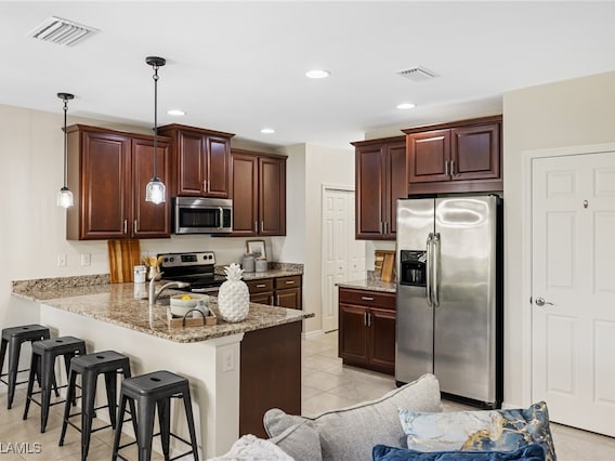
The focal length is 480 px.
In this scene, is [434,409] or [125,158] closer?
[434,409]

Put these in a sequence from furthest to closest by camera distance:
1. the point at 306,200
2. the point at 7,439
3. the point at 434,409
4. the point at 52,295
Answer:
1. the point at 306,200
2. the point at 52,295
3. the point at 7,439
4. the point at 434,409

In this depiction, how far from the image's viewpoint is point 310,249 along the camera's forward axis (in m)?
6.33

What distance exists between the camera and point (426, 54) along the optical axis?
3048 millimetres

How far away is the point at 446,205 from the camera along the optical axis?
160 inches

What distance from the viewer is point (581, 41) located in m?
2.80

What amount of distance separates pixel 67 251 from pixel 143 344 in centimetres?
195

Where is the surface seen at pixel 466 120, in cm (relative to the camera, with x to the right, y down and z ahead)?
(139, -96, 418)

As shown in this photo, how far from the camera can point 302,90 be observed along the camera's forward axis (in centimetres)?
384

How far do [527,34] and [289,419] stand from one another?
2.45 m

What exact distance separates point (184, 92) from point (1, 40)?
134 cm

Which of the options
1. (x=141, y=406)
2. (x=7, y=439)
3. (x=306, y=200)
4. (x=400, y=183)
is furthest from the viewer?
(x=306, y=200)

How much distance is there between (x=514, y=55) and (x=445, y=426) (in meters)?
2.47

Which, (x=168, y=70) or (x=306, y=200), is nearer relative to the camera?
(x=168, y=70)

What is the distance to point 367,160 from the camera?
5.27m

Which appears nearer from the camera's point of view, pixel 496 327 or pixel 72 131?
pixel 496 327

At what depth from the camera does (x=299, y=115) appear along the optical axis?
15.4 ft

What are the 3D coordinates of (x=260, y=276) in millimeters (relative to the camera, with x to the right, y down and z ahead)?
(-566, 554, 5788)

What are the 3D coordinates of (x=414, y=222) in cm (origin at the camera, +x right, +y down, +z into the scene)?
(96, -7, 429)

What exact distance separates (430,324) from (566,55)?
2318 mm

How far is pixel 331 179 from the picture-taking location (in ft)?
21.9

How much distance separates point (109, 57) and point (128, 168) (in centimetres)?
185

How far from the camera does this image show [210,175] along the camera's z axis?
211 inches
